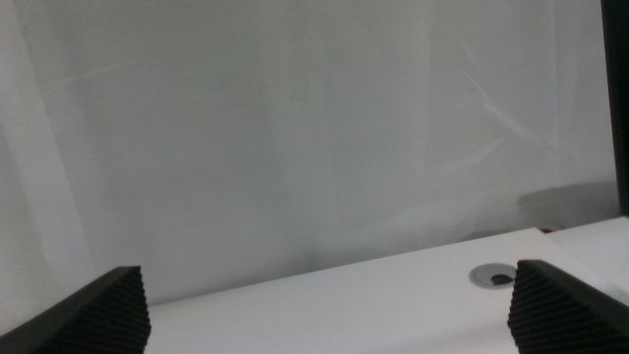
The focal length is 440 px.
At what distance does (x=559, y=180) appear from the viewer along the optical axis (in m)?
0.683

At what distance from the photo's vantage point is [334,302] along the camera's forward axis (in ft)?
1.776

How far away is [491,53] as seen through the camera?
613mm

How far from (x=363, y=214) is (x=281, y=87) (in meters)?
0.213

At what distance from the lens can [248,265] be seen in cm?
62.0

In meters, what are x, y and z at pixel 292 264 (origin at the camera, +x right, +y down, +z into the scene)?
(-0.031, 0.125, 0.634)

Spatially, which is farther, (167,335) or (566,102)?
(566,102)

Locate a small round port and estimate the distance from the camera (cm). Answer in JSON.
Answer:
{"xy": [494, 277], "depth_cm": 53.0}

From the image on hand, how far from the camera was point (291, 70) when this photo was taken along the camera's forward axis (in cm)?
56.7

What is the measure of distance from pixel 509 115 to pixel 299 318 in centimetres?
41.0

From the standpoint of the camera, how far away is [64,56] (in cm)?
52.4

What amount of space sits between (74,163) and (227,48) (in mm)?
233

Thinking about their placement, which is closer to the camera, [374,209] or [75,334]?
[75,334]

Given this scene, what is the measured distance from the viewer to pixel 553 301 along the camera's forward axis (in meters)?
0.102

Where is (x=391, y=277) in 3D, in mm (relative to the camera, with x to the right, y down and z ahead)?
(100, 131, 576)

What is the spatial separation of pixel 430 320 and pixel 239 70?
0.368m

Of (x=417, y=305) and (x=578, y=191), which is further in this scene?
(x=578, y=191)

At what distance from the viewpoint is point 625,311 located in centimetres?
9.0
